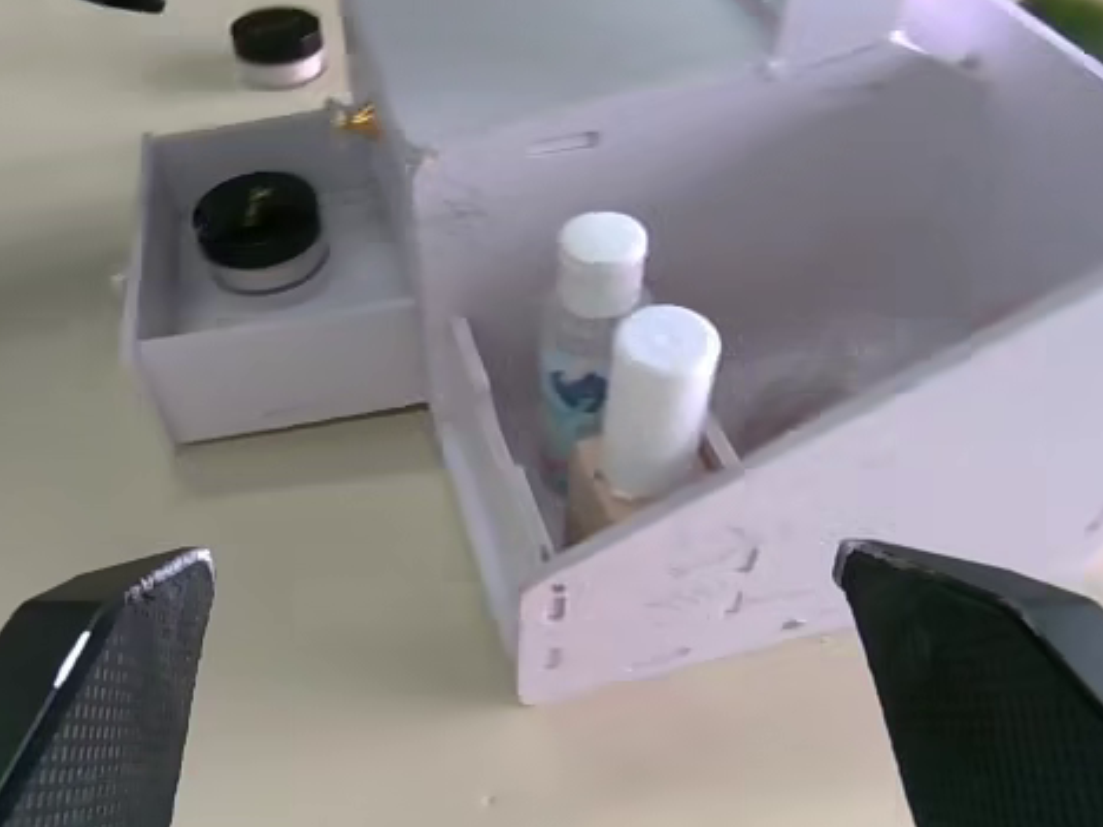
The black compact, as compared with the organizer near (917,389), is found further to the left in the image.
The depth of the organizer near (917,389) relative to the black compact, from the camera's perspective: closer.
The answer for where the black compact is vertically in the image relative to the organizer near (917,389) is up.
